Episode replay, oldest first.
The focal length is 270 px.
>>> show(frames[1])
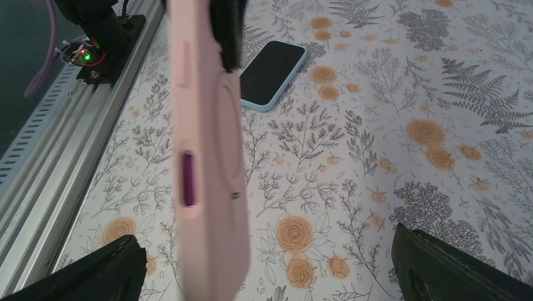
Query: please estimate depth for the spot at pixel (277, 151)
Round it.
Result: 14 inches.
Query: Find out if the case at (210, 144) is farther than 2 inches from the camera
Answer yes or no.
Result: Yes.
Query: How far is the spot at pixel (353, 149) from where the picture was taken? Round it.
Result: 14 inches.
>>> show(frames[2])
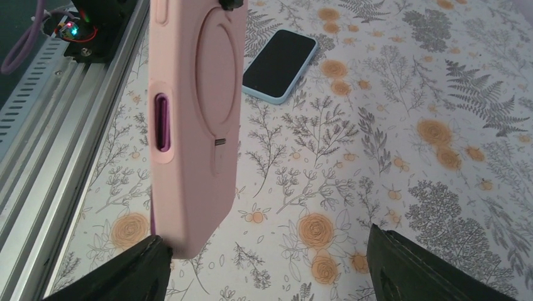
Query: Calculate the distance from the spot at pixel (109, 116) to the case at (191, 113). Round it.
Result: 13 inches.
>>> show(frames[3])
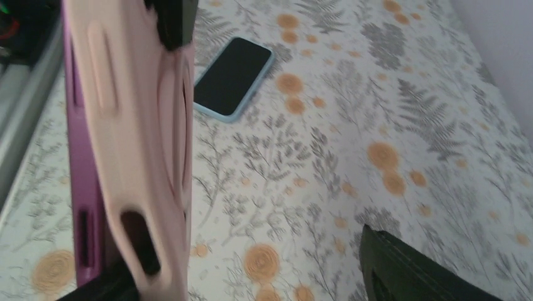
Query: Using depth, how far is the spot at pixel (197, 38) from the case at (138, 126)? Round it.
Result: 17 inches.
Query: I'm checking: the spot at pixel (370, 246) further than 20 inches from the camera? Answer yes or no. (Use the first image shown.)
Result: No.
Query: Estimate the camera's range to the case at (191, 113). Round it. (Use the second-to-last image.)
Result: 4 inches.
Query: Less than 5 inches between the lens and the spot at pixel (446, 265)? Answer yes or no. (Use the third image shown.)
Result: No.
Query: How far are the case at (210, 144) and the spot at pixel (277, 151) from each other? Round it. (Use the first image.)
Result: 10 inches.
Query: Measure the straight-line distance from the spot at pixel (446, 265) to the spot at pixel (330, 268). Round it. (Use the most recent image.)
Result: 6 inches.
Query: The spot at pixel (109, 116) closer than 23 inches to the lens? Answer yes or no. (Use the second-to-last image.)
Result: Yes.
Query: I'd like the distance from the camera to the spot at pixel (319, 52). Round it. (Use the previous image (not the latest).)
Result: 18 inches.
